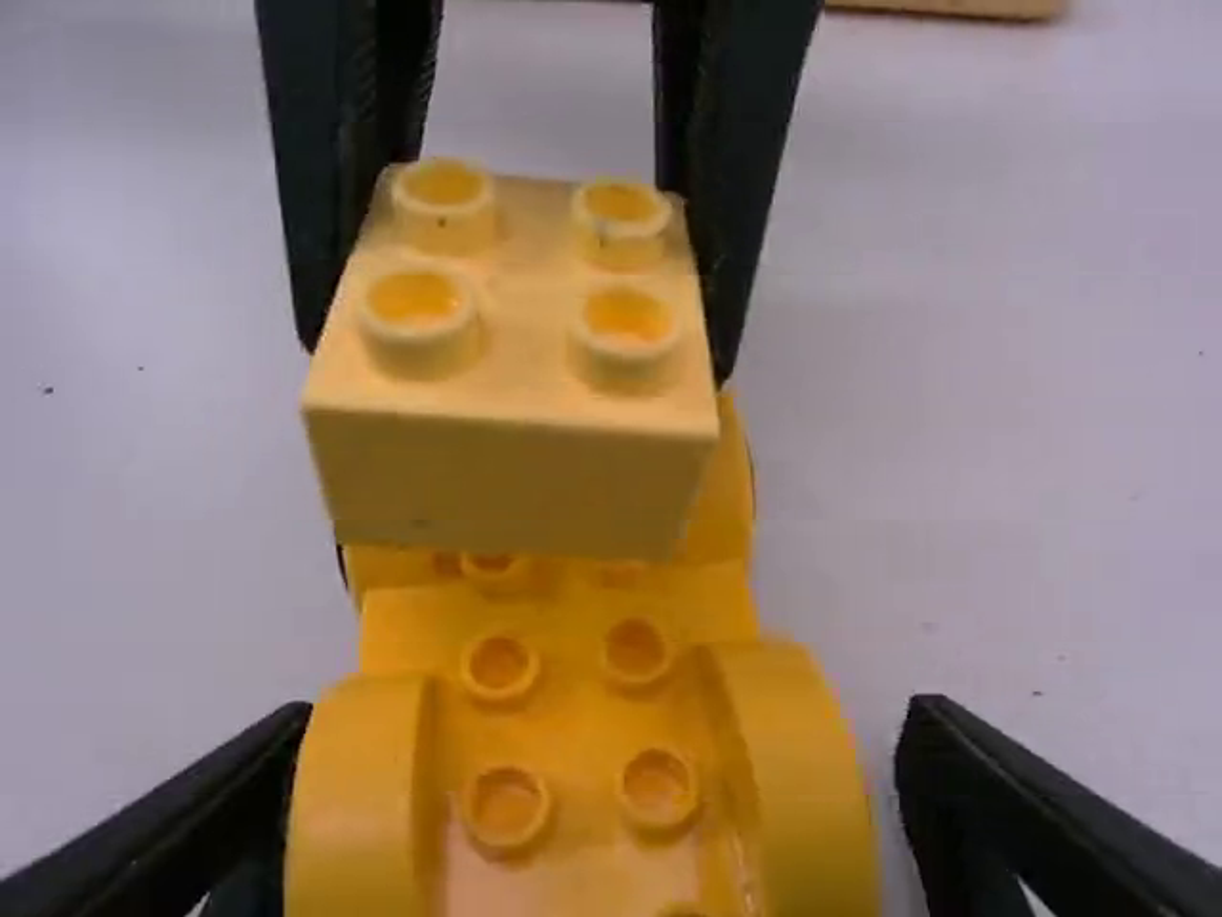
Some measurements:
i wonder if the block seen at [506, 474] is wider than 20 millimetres yes
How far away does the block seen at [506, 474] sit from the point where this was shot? 62 millimetres
